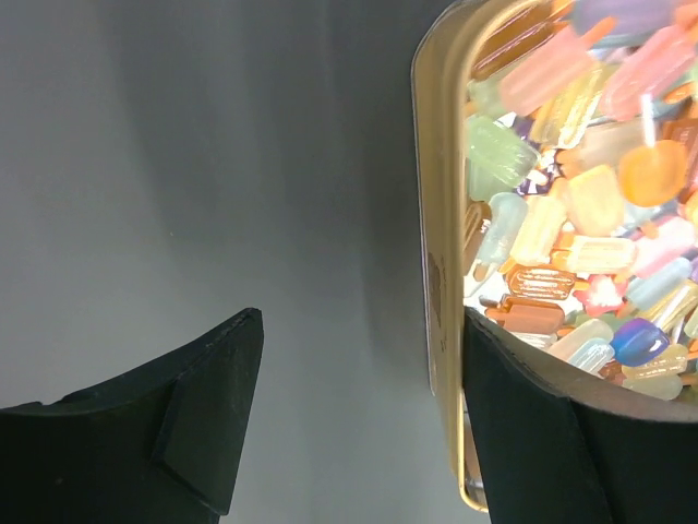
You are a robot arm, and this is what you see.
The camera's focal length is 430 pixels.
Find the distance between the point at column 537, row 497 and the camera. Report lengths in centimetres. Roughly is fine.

About 8 centimetres.

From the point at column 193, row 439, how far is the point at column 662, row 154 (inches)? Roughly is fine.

Estimated: 7 inches.

